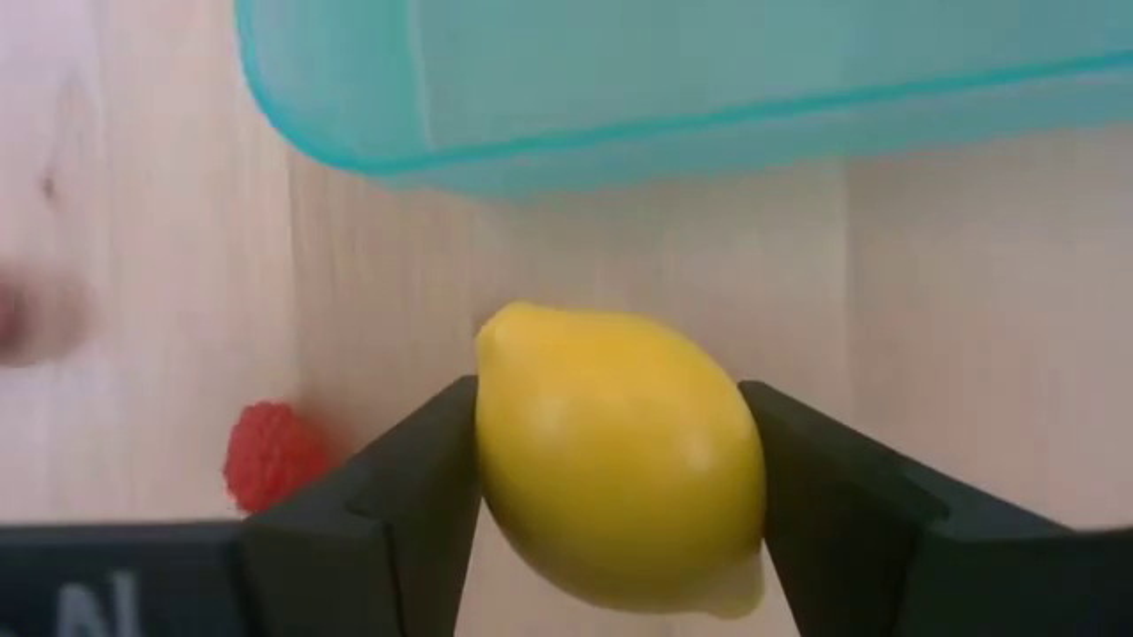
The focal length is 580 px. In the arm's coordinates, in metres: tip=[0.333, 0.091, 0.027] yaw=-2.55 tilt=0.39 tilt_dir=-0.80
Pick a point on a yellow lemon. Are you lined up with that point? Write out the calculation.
Yellow lemon: pixel (620, 436)
Spot straight below the gripper: (620, 412)
Error right in the image: about -0.001 m
Error up in the image: about 0.001 m
Image right, in the arm's axes = (cos(yaw), sin(yaw)) = (cos(-2.55), sin(-2.55)) = (-0.830, -0.558)
Image up, in the arm's axes = (-sin(yaw), cos(yaw)) = (0.558, -0.830)
Move = error right * image right + error up * image up = -0.001 * (-0.830, -0.558) + 0.001 * (0.558, -0.830) = (0.001, 0.000) m
New position = tip + move = (0.333, 0.091) + (0.001, 0.000) = (0.334, 0.091) m
Length of the move = sqrt(0.001^2 + 0.000^2) = 0.001 m
Lined up (within 0.02 m)? 0.001 < 0.02, so yes
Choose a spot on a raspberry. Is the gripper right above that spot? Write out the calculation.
Raspberry: pixel (277, 460)
Spot straight below the gripper: (620, 412)
Error right in the image: about -0.080 m
Error up in the image: about -0.015 m
Image right, in the arm's axes = (cos(yaw), sin(yaw)) = (cos(-2.55), sin(-2.55)) = (-0.830, -0.558)
Image up, in the arm's axes = (-sin(yaw), cos(yaw)) = (0.558, -0.830)
Move = error right * image right + error up * image up = -0.080 * (-0.830, -0.558) + (-0.015) * (0.558, -0.830) = (0.058, 0.057) m
New position = tip + move = (0.333, 0.091) + (0.058, 0.057) = (0.391, 0.148) m
Length of the move = sqrt(0.058^2 + 0.057^2) = 0.081 m
Lined up (within 0.02 m)? 0.081 >= 0.02, so no
